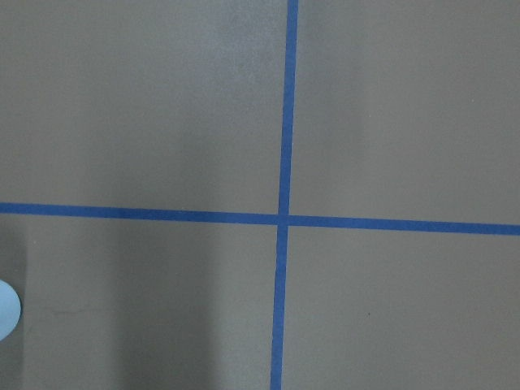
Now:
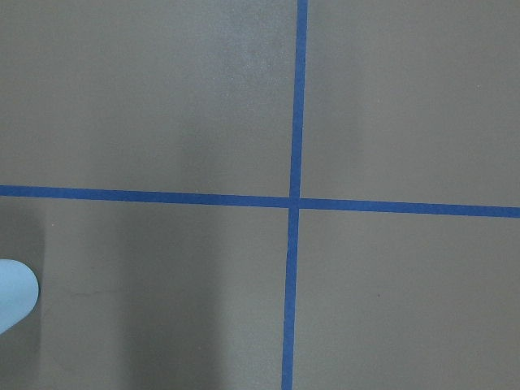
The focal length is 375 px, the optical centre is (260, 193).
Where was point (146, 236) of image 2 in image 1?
[131, 253]
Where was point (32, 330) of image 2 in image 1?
[15, 350]
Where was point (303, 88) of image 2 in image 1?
[292, 102]
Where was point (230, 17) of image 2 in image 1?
[218, 29]
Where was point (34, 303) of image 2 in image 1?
[16, 322]
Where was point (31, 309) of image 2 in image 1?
[12, 328]
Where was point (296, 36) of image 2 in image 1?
[285, 48]
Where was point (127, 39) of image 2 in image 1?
[113, 51]
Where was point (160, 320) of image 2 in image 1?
[145, 340]
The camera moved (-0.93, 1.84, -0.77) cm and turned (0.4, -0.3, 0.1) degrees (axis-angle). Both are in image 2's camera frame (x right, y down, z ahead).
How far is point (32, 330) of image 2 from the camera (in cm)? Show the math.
Same point in image 1: (15, 350)
Lens distortion: small
Corrected for the turn = (15, 350) rotated by (-0.4, 0.3, -0.1) degrees = (17, 353)
Disparity in y = 353 - 330 = 23 px
Pixels from centre = 353 - 193 = 160 px
Depth = (focal length × move down - pixels from centre × move ahead) / disparity = (375 × 1.84 - 160 × (-0.77)) / 23 = (690 - (-123.2)) / 23 = 813.2 / 23 = 35.4 cm
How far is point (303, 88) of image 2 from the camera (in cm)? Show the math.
Same point in image 1: (292, 102)
Lens distortion: small
Corrected for the turn = (292, 102) rotated by (-0.4, 0.3, -0.1) degrees = (294, 105)
Disparity in y = 105 - 88 = 17 px
Pixels from centre = 105 - 193 = -88 px
Depth = (focal length × move down - pixels from centre × move ahead) / disparity = (375 × 1.84 - (-88) × (-0.77)) / 17 = (690 - 67.76) / 17 = 622.24 / 17 = 36.6 cm
